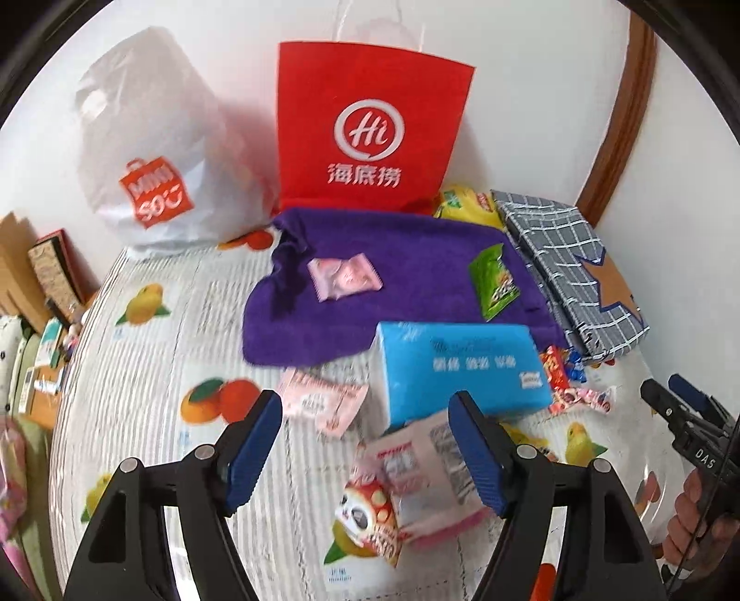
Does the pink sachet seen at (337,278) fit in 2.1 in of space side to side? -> Yes
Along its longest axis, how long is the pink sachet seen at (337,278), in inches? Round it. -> 3
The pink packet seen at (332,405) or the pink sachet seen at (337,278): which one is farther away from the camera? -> pink sachet
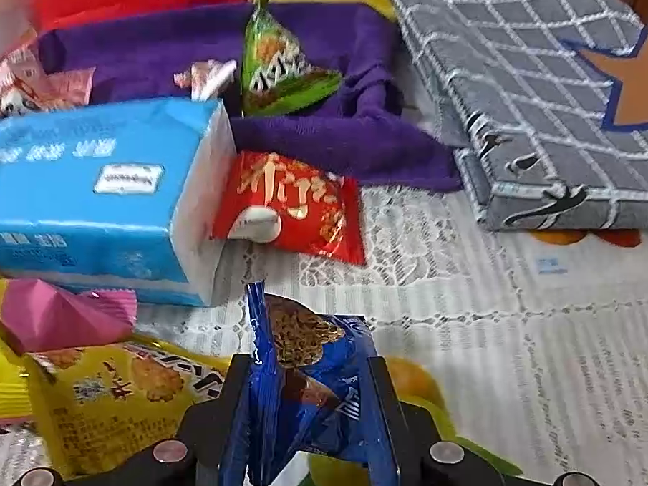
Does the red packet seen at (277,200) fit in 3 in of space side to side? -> Yes
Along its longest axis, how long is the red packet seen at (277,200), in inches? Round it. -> 3
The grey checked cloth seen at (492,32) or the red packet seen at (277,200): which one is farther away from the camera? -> grey checked cloth
